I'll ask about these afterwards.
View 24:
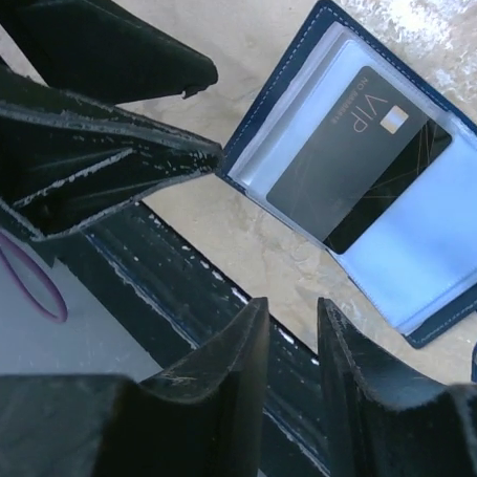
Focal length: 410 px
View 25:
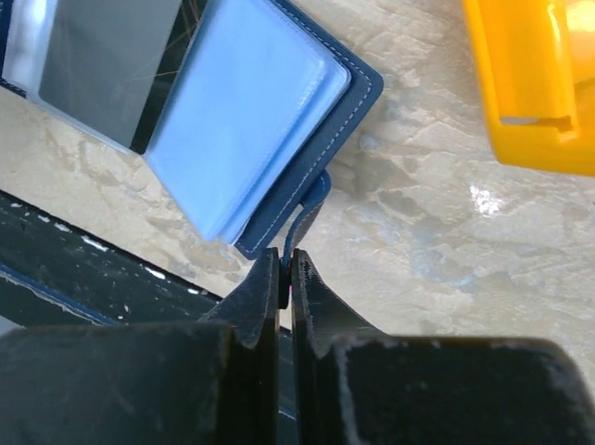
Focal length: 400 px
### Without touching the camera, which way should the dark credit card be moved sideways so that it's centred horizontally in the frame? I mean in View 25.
right

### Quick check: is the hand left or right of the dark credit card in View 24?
left

